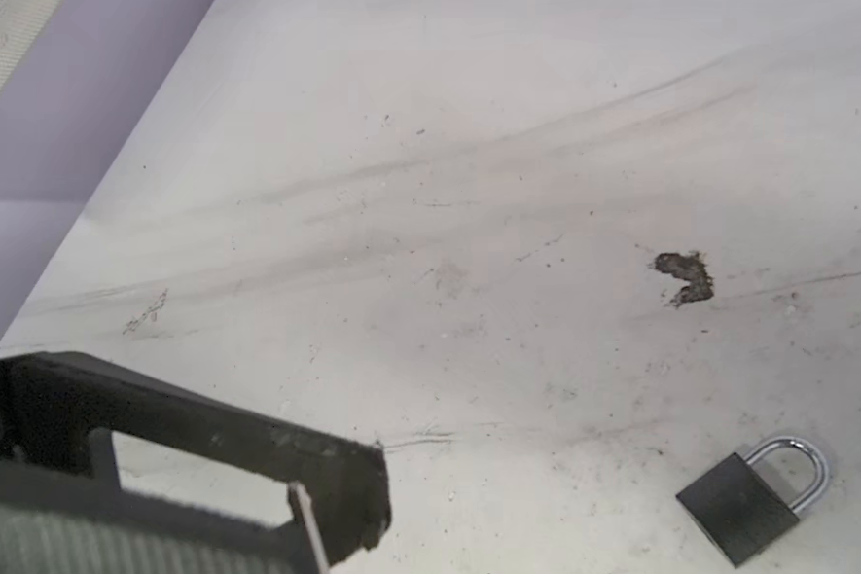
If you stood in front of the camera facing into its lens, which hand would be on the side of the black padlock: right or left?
Left
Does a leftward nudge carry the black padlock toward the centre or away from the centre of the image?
Toward the centre
